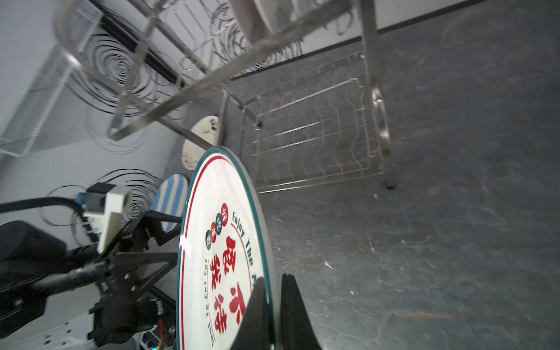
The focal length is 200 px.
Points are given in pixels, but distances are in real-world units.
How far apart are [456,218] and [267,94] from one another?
20.86 inches

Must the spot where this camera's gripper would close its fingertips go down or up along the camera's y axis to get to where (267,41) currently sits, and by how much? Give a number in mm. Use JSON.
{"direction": "up", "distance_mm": 134}

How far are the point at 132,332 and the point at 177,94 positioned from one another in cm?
56.0

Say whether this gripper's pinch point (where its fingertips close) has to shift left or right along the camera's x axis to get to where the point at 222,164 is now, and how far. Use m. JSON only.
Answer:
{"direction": "left", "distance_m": 0.041}

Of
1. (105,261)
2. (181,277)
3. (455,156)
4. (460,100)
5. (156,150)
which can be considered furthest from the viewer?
(156,150)

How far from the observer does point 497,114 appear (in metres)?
0.311

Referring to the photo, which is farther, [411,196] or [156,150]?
[156,150]

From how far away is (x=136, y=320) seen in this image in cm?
47.2

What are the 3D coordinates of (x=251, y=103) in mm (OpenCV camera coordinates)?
(-74, -217, 649)

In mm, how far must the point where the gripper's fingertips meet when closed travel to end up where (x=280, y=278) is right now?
349

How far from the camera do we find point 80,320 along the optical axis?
413 mm

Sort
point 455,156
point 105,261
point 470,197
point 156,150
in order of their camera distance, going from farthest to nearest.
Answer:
point 156,150 → point 455,156 → point 470,197 → point 105,261

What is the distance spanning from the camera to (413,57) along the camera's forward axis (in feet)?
1.364

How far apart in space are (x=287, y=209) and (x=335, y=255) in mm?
136

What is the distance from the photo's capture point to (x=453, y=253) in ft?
0.941

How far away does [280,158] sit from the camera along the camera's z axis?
510 millimetres

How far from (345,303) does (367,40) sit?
36.3 cm

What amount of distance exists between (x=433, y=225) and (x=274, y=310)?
347mm

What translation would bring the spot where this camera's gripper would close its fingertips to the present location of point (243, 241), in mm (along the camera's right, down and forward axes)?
(-20, -7, 41)

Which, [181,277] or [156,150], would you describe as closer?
[181,277]

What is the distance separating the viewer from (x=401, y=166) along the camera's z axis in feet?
1.178

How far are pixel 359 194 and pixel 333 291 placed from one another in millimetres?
174

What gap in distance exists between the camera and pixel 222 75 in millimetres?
156

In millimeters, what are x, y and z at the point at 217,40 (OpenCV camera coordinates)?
(-193, -430, 674)

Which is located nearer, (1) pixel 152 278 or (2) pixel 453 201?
(1) pixel 152 278

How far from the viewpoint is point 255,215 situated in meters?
0.095

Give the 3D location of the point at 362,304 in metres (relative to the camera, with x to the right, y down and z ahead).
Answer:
(0.148, 0.202, 0.323)
